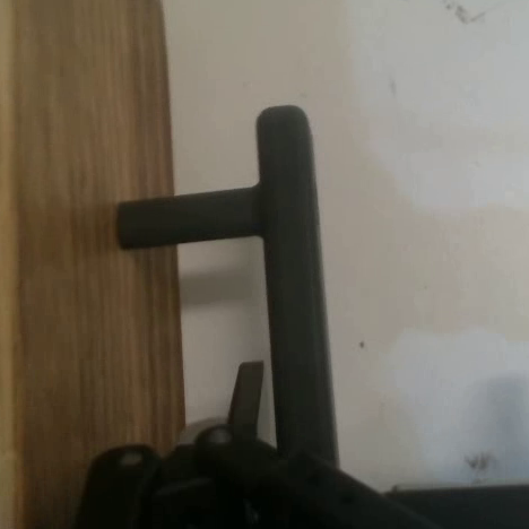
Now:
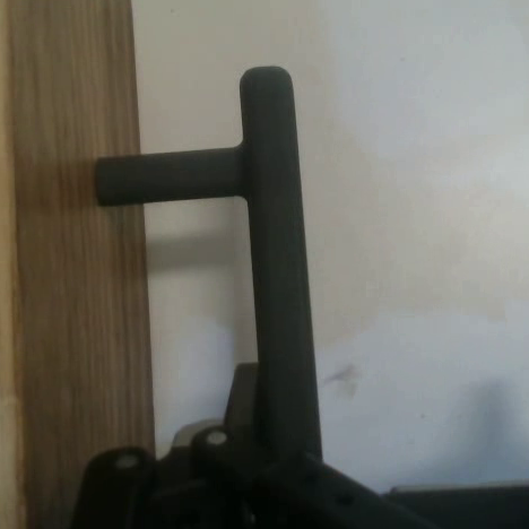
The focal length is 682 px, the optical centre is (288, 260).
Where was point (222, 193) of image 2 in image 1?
moved
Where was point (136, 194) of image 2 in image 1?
moved
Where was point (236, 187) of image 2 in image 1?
moved
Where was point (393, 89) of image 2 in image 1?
out of view
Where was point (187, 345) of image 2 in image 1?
out of view
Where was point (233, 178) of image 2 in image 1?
moved
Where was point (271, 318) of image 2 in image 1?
moved
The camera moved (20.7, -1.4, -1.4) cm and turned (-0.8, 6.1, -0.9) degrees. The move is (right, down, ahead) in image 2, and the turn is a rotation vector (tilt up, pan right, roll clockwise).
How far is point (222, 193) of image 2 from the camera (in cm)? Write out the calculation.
Same point in image 1: it moved, so can't triangulate
Depth ≈ 17.5 cm
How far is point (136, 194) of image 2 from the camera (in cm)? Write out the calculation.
Same point in image 1: it moved, so can't triangulate
Depth ≈ 17.5 cm
